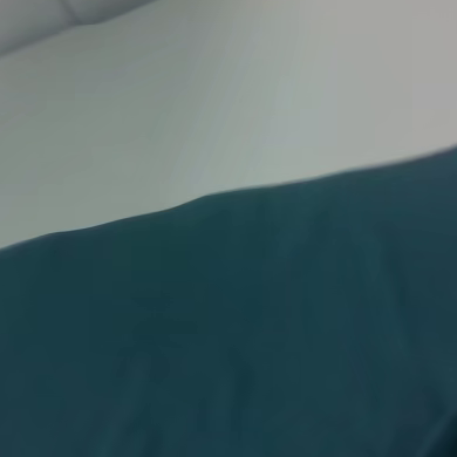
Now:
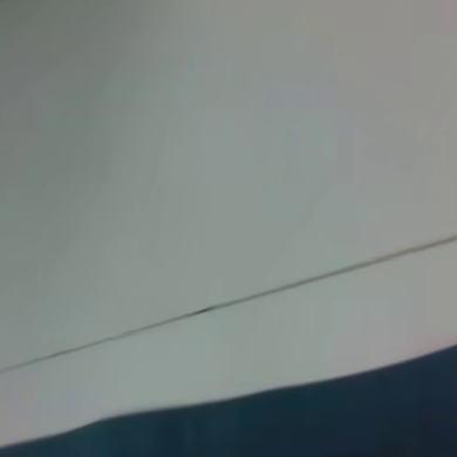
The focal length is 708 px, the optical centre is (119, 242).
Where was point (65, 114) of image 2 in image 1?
[112, 167]
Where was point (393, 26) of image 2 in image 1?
out of view
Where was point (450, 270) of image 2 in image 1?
out of view
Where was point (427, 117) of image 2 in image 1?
out of view
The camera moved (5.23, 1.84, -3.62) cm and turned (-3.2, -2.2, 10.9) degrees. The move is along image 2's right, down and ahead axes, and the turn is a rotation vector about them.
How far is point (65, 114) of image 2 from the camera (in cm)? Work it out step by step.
Same point in image 1: (112, 167)
Lens distortion: small
Without the rotation = (112, 167) rotated by (3.2, 2.2, -10.9) degrees = (121, 127)
Disparity in x = 121 − 65 = 56 px
Pixels from centre = 121 − 119 = 2 px
Depth = (focal length × move right − pixels from centre × move ahead) ÷ disparity = (708 × 5.23 − 2 × (-3.62)) ÷ 56 = (3702.84 − (-7.24)) ÷ 56 = 3710.08 ÷ 56 = 66.3 cm
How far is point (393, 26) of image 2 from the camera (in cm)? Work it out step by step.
Same point in image 1: out of view, so can't triangulate
Estimated depth ≈ 44.9 cm
